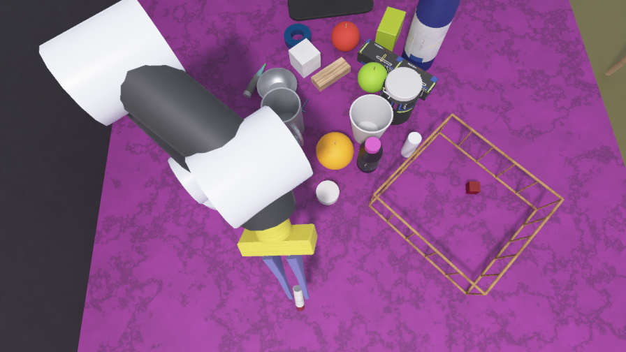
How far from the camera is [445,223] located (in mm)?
724

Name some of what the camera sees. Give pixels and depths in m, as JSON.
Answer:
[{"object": "cylinder", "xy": [411, 144], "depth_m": 0.706}, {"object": "cup", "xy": [369, 116], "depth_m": 0.783}, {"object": "cap", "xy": [327, 193], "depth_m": 0.734}, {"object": "cube", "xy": [472, 187], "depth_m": 0.723}]

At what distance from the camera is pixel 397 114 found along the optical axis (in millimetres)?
743

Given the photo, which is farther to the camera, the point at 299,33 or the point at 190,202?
the point at 299,33

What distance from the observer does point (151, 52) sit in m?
0.384

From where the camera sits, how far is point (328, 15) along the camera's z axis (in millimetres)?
891

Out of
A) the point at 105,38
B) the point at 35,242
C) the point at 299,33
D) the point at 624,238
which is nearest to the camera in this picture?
the point at 105,38

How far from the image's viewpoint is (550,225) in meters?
0.714

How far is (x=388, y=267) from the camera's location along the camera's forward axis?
70.2 cm

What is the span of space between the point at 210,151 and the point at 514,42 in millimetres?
817

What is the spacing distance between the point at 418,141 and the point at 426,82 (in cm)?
17.0

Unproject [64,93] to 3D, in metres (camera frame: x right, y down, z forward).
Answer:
(-0.482, -0.159, 0.679)

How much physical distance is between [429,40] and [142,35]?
0.570m

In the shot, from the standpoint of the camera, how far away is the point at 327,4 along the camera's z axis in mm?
900

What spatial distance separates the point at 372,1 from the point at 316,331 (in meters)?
0.793

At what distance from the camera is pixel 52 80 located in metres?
0.650

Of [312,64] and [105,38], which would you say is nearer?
[105,38]

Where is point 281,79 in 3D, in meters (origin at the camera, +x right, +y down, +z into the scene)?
(-0.076, -0.231, 0.840)
